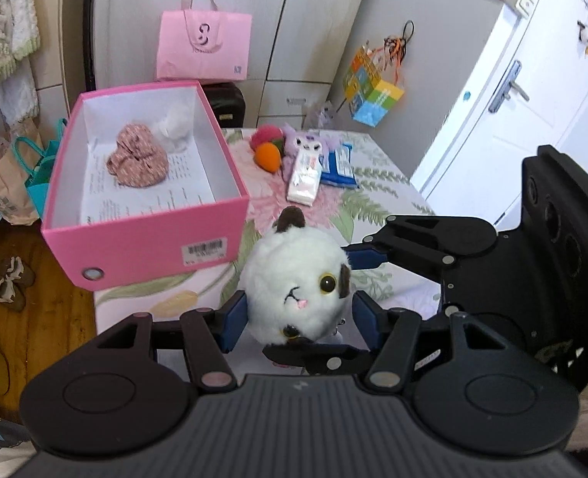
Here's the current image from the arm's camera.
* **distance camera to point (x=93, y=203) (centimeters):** 32.5
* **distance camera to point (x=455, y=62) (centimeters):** 63.2
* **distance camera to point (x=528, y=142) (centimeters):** 88.0
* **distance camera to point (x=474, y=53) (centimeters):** 56.2
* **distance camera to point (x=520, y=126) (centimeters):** 79.3
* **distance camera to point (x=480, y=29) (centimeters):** 51.1
